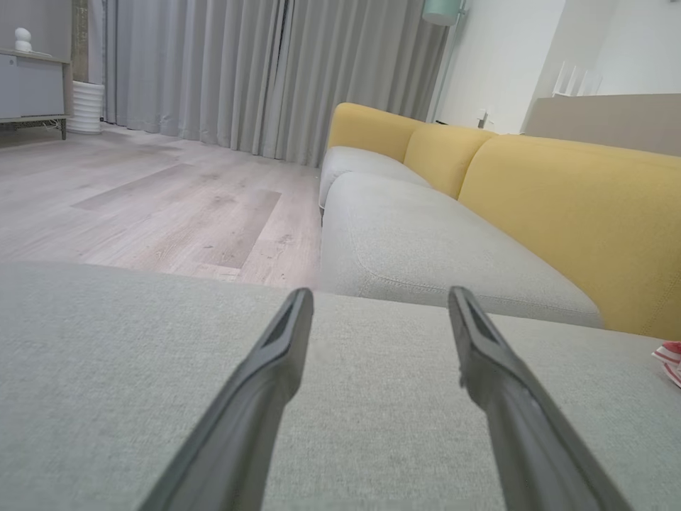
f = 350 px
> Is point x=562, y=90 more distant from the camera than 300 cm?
no
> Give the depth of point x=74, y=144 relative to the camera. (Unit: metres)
2.373
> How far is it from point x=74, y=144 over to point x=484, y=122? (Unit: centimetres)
262.1
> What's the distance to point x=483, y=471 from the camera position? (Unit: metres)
0.205
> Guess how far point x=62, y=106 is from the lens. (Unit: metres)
2.327
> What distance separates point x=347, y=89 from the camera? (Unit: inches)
132.7
